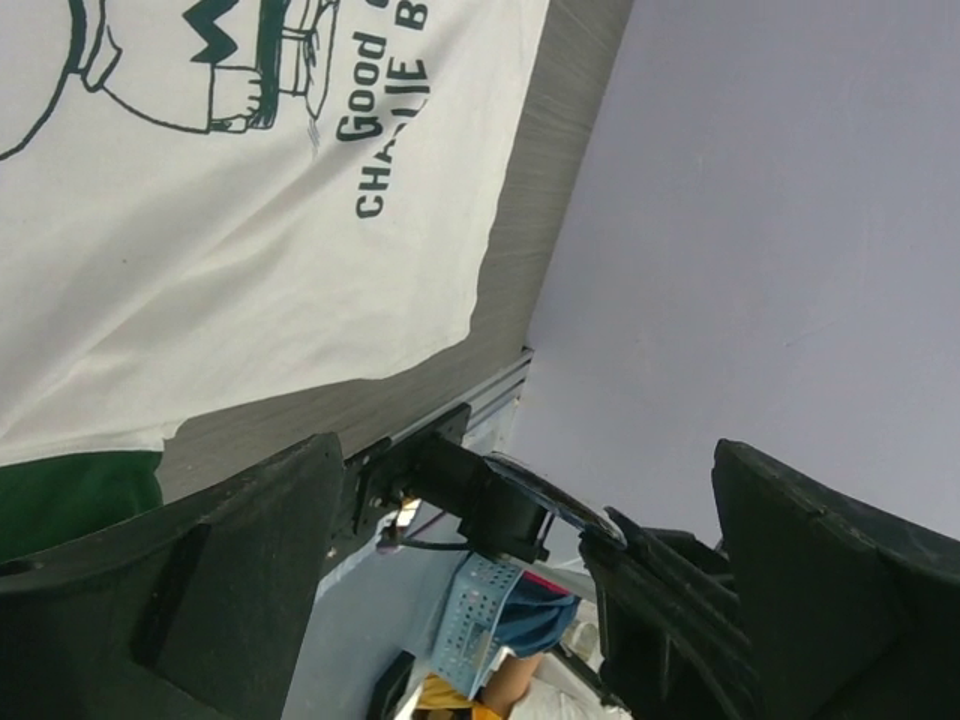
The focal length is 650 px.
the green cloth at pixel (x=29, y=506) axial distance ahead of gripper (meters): 0.035
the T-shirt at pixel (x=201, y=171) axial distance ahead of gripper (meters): 0.151
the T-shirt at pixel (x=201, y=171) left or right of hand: left
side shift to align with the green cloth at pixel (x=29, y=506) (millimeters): 192 left
